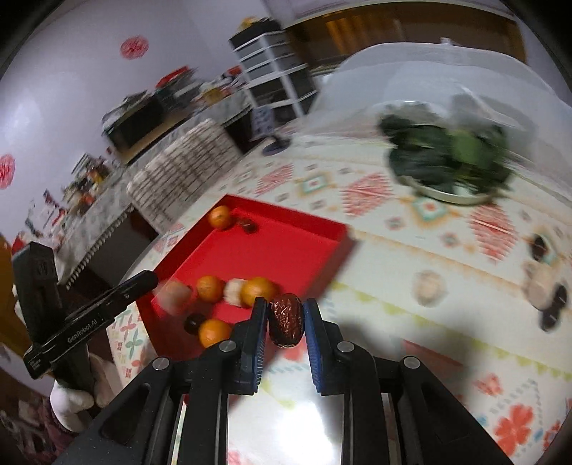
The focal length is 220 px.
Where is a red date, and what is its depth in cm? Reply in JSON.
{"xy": [286, 324], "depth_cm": 11.0}
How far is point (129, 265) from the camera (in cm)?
145.3
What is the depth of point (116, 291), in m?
0.16
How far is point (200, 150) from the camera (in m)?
0.65
